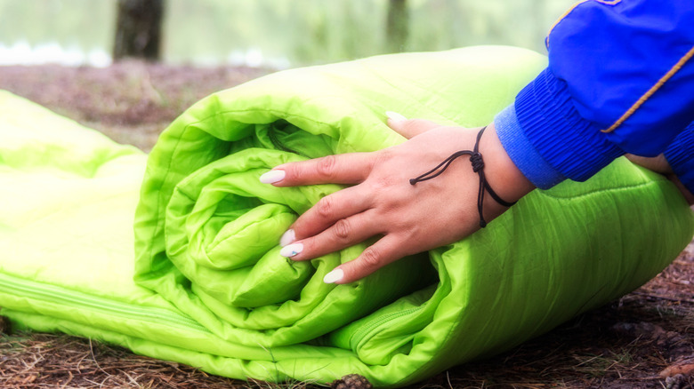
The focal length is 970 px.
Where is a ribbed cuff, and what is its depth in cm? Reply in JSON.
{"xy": [560, 130], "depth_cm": 69.7}
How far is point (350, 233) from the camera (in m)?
0.731
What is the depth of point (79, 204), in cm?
99.6
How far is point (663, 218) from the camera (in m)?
0.951
